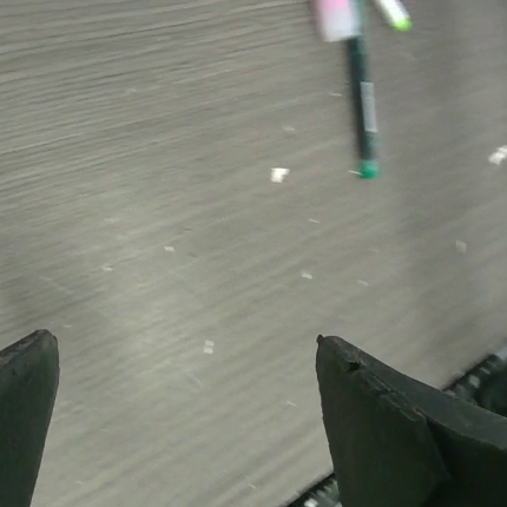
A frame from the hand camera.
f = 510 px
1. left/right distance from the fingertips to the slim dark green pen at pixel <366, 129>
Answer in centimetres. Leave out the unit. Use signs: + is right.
11.0
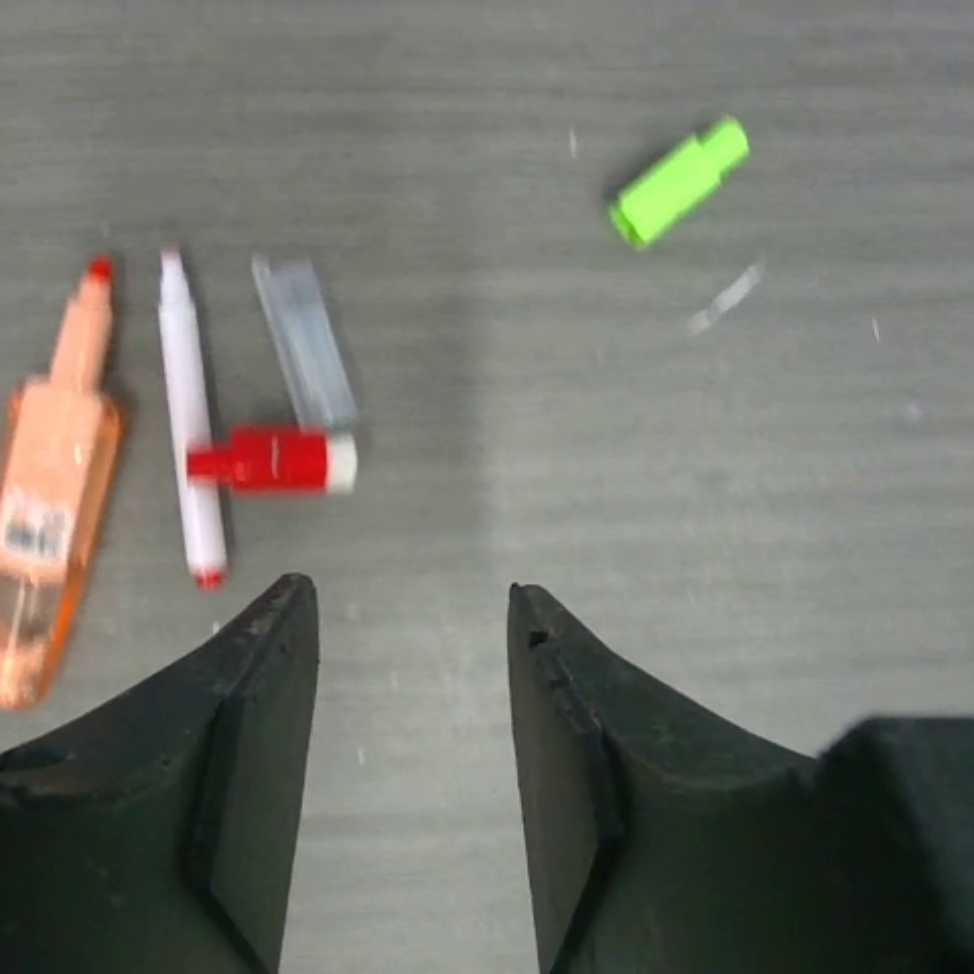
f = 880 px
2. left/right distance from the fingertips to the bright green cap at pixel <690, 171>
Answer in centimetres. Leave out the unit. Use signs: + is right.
6.6
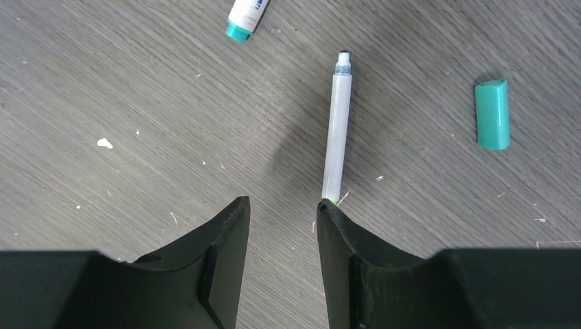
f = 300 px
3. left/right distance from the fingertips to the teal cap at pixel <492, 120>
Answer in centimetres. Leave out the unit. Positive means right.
9.6
